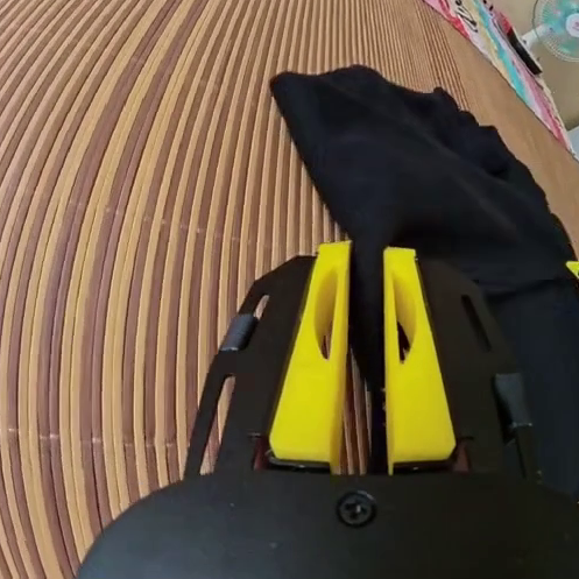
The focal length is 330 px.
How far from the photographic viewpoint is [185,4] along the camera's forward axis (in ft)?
0.554

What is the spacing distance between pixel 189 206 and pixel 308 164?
0.077 metres

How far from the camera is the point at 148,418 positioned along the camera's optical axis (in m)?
0.125

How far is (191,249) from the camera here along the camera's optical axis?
15.0 centimetres

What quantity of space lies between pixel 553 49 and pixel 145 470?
1526mm

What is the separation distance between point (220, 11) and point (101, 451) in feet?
0.865

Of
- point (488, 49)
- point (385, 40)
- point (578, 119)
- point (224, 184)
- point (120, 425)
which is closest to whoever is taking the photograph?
point (120, 425)

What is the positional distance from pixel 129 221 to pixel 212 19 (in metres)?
0.156

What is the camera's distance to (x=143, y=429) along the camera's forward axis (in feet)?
0.404

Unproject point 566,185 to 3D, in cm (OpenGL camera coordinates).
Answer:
(66.3, 24.5, -58.2)

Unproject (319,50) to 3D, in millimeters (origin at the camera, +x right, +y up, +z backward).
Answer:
(15, 196, -229)

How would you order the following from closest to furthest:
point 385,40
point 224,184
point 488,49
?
point 224,184
point 385,40
point 488,49

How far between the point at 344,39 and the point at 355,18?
0.201 ft

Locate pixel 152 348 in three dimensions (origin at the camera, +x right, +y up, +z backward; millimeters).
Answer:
(-57, -25, -133)

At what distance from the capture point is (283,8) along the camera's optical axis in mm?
217

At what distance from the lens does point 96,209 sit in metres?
0.131

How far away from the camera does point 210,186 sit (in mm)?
160

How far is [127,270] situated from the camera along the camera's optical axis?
0.134m

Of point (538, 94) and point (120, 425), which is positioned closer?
point (120, 425)

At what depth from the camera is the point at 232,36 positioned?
0.185 meters

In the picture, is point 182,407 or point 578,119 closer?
point 182,407
